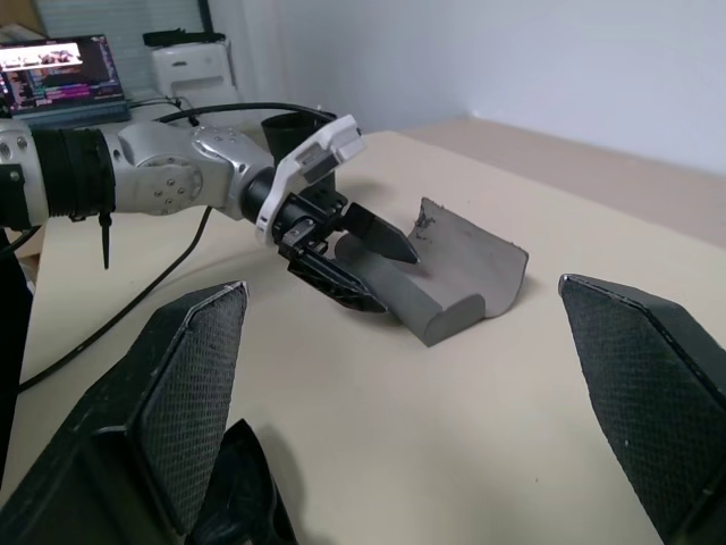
[request] farther from camera: point (642,385) than point (410,316)?
A: Yes
B: No
[reply] B
[request] Say whether point (408,454) is located less than 40 cm from the camera that shot this.
A: No
B: Yes
[reply] B
[request] Is point (276,216) less than 17 cm away from where the picture was taken?
A: Yes
B: No
[reply] B
[request] How far away does point (669,392) sit from the point where this was shot?
A: 10.3 cm
B: 6.6 cm
[reply] B
